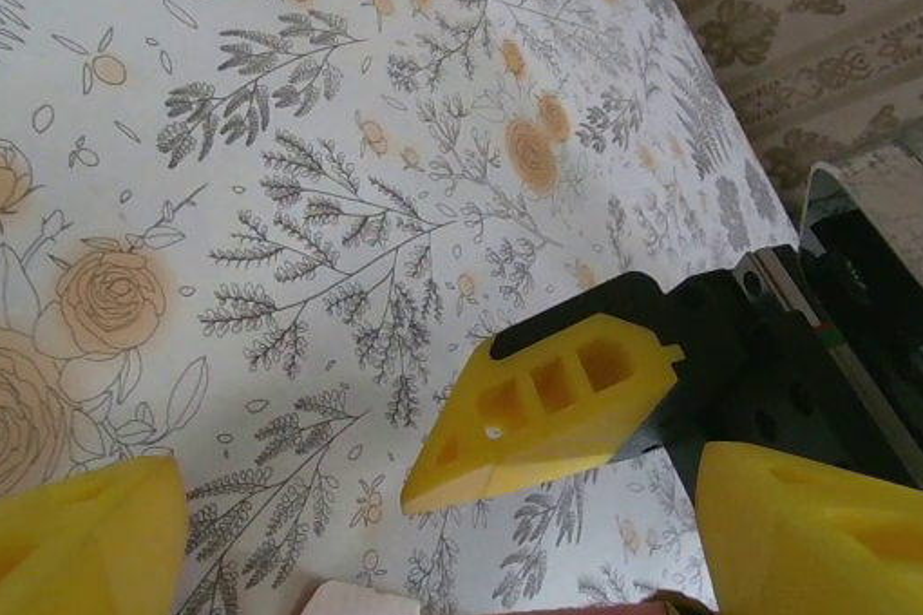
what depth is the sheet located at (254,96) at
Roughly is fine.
approximately 23 centimetres
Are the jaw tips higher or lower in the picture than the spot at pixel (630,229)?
lower
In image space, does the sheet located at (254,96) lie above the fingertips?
yes
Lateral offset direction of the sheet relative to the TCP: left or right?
left
